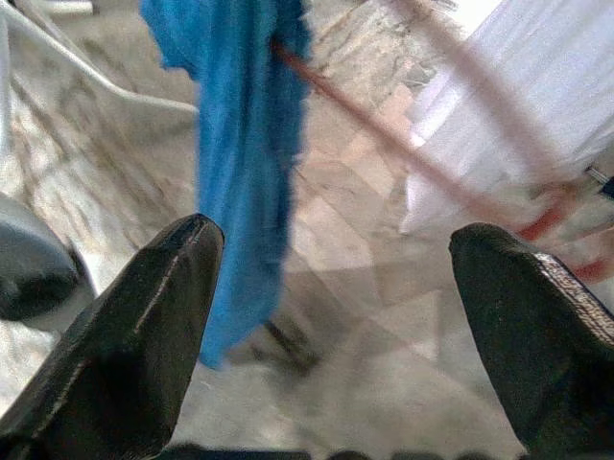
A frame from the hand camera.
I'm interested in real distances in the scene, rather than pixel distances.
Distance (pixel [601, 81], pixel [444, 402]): 63 cm
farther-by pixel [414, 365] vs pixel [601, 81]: 30 cm
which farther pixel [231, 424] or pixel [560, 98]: pixel [231, 424]
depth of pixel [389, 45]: 125 cm
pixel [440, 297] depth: 88 cm
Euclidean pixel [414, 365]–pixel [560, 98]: 56 cm
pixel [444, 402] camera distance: 79 cm
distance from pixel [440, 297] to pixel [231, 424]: 51 cm
